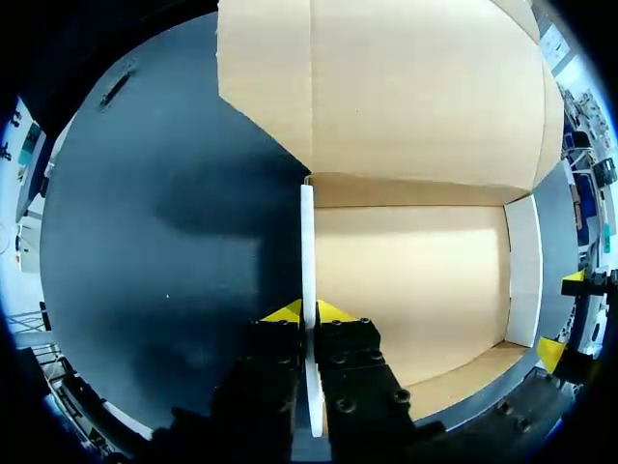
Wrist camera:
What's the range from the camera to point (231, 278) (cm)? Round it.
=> 12cm
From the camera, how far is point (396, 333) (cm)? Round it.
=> 13cm
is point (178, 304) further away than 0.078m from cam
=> yes
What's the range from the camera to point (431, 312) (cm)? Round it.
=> 13cm
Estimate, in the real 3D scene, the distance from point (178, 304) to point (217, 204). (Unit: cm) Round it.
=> 8cm
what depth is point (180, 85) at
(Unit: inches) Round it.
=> 6in
